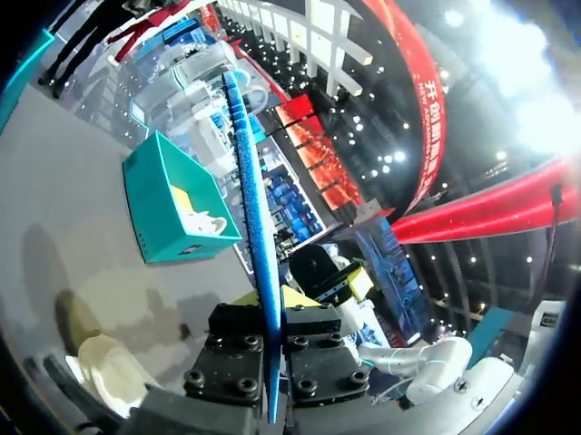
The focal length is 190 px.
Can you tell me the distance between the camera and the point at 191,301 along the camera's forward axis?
1.362 ft

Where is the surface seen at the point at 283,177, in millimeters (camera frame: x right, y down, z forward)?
(-25, -1419, 6769)

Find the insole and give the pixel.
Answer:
[255,208]

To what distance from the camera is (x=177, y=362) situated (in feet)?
0.794

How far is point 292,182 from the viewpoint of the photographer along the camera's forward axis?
6.762 meters

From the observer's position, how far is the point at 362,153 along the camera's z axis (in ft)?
20.656

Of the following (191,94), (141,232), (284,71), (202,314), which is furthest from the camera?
(284,71)

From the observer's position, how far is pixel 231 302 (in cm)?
60.5

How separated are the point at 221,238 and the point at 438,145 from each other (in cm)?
489.4

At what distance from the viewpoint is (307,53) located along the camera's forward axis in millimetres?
4876

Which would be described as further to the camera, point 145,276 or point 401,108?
point 401,108

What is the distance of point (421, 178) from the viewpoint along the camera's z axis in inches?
152.42

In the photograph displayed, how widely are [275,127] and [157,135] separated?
7.190 meters

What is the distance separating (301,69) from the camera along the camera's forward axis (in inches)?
238.34

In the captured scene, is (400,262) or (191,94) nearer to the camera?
(400,262)

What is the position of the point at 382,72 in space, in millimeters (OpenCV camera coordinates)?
(2658, -3926, 3571)

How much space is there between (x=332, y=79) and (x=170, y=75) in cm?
490.2

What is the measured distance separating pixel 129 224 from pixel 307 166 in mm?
6833
